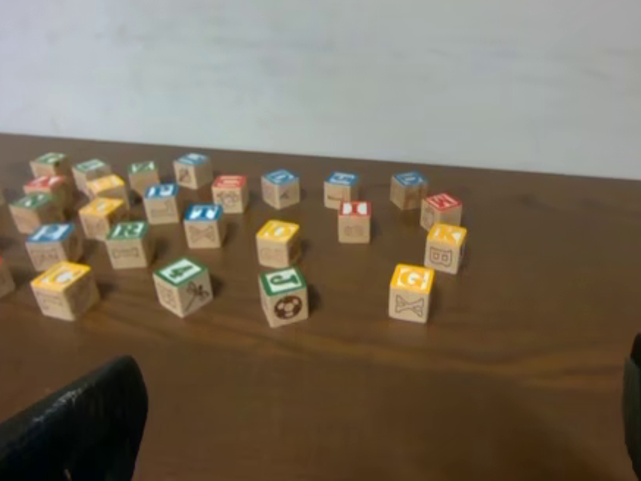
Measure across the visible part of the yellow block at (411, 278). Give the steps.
True size ≈ 3.0 cm
Opposite edges: (393, 275), (432, 282)
Apparent size = √((432 − 393)² + (282 − 275)²) = 40 px
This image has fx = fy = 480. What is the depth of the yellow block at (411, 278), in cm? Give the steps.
Distance from the camera = focal length × true size / apparent size = 480 × 3.0 / 40 = 36.0 cm
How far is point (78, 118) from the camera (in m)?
0.665
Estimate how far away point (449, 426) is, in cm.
28.5
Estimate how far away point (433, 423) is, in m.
0.286
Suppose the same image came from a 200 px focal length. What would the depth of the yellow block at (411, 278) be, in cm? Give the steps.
Distance from the camera = focal length × true size / apparent size = 200 × 3.0 / 40 = 15.0 cm
